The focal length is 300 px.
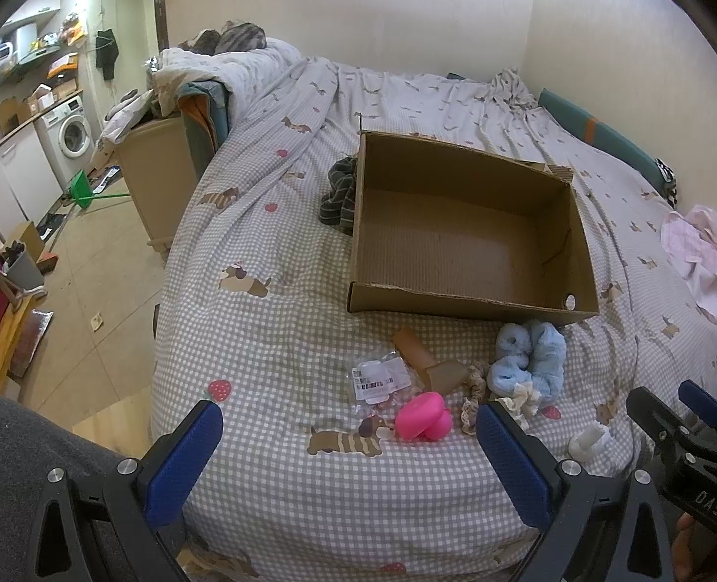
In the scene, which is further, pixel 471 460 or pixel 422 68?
pixel 422 68

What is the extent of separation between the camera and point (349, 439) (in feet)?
0.76

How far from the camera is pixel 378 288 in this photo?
0.832ft

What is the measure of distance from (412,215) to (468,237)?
0.08m

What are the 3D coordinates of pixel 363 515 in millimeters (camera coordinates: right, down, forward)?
(5, 170, 183)

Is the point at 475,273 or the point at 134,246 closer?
the point at 475,273

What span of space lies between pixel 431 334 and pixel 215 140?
1.776 feet

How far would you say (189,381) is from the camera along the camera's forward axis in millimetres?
248

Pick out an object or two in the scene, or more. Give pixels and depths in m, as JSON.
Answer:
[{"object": "cream frilly scrunchie", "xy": [519, 402], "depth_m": 0.221}, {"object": "fluffy blue scrunchie", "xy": [531, 360], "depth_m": 0.266}, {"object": "empty cardboard box", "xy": [460, 236], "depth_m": 0.385}, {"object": "barcode label", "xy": [378, 380], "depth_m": 0.266}, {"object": "dark striped cloth", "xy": [338, 197], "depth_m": 0.411}, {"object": "white rolled sock", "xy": [592, 438], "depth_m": 0.202}]

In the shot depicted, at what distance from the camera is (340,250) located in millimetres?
385

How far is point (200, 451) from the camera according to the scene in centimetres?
8.1

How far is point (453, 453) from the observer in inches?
8.80

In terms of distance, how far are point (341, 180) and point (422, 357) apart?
0.27 metres

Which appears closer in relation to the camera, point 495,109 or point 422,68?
point 495,109

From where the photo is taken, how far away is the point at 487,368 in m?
0.29

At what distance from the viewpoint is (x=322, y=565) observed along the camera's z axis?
16.9cm

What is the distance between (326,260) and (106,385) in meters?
0.93

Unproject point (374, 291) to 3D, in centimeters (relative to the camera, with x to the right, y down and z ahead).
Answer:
(1.4, 0.0, 26.1)
